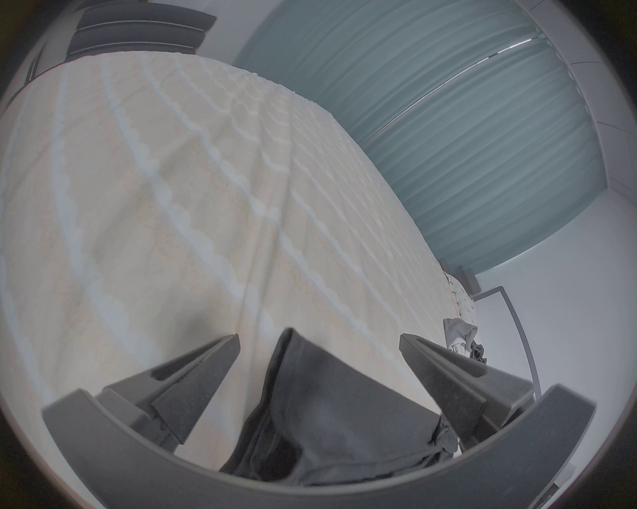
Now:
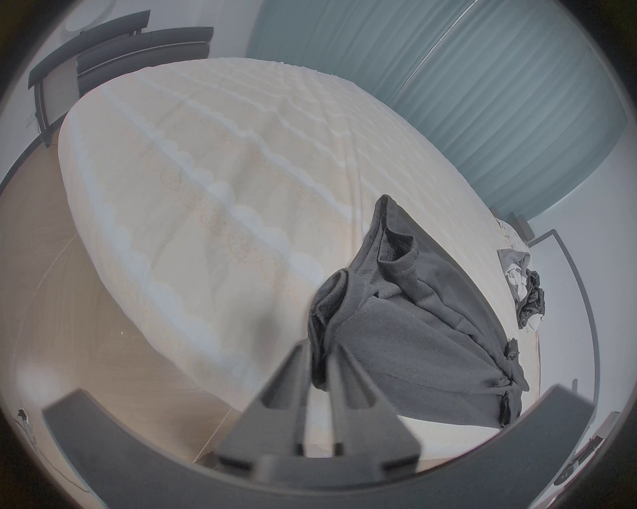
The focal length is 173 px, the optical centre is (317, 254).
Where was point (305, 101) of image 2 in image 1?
[238, 139]
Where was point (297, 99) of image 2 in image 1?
[226, 135]
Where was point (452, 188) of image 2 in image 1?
[408, 258]
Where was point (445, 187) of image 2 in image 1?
[400, 262]
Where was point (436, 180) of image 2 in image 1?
[392, 256]
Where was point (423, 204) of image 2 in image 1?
[367, 318]
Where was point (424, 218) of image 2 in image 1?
[362, 347]
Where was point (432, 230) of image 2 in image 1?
[370, 362]
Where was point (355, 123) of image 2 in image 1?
[305, 180]
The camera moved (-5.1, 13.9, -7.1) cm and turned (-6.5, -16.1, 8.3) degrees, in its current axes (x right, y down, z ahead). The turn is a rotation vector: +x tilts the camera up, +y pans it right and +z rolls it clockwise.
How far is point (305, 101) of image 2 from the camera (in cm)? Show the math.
Match in image 1: (238, 139)
Lens distortion: too large to triangulate
Estimated depth ≈ 27.4 cm
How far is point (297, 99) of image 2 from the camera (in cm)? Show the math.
Match in image 1: (226, 135)
Lens distortion: too large to triangulate
Estimated depth ≈ 26.6 cm
